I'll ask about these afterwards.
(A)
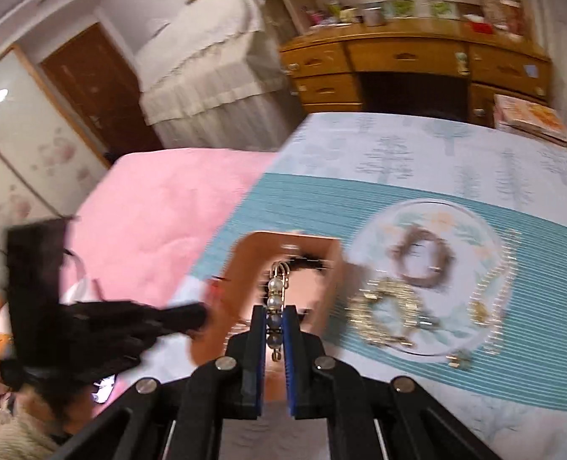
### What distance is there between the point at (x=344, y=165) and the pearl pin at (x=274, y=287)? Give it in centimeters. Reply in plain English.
The distance from the point at (x=344, y=165) to the pearl pin at (x=274, y=287) is 31.9 centimetres.

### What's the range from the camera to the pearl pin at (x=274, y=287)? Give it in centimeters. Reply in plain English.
The distance between the lens and the pearl pin at (x=274, y=287) is 13.9 centimetres.

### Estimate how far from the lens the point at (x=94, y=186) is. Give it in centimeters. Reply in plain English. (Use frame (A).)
The point at (x=94, y=186) appears at a camera distance of 203.8 centimetres.

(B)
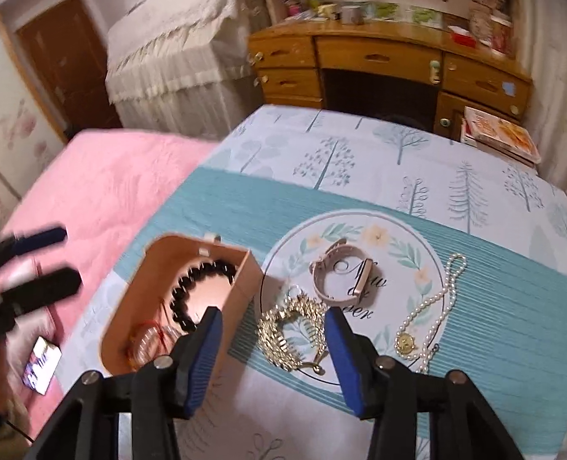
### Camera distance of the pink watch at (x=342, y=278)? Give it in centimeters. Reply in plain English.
The pink watch at (x=342, y=278) is at a depth of 25.9 centimetres.

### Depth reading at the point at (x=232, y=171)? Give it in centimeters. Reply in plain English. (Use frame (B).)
Looking through the camera, the point at (x=232, y=171) is about 40.1 centimetres away.

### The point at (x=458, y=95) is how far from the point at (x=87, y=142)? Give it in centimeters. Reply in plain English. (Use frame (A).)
The distance of the point at (x=87, y=142) from the point at (x=458, y=95) is about 283.8 centimetres.

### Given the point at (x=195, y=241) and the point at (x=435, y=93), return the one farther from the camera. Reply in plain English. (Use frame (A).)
Of the point at (x=195, y=241) and the point at (x=435, y=93), the one with the larger depth is the point at (x=435, y=93).

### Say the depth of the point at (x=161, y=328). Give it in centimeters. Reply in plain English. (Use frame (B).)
The point at (x=161, y=328) lies at roughly 25.2 centimetres from the camera.

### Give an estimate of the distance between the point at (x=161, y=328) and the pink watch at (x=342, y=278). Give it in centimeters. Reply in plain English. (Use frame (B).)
The pink watch at (x=342, y=278) lies at a distance from the point at (x=161, y=328) of about 20.7 centimetres.

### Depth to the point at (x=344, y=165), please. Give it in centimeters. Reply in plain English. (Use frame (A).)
The distance between the lens and the point at (x=344, y=165) is 40.6 centimetres.

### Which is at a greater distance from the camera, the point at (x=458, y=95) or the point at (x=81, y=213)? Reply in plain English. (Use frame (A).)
Of the point at (x=458, y=95) and the point at (x=81, y=213), the one with the larger depth is the point at (x=81, y=213).

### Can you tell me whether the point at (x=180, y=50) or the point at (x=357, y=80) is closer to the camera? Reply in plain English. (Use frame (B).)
Between the point at (x=357, y=80) and the point at (x=180, y=50), the nearer to the camera turns out to be the point at (x=357, y=80).

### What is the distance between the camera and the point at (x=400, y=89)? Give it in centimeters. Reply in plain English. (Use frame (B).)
The point at (x=400, y=89) appears at a camera distance of 80.9 centimetres.

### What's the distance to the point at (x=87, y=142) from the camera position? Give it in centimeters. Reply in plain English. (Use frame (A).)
The camera is separated from the point at (x=87, y=142) by 186.9 centimetres.

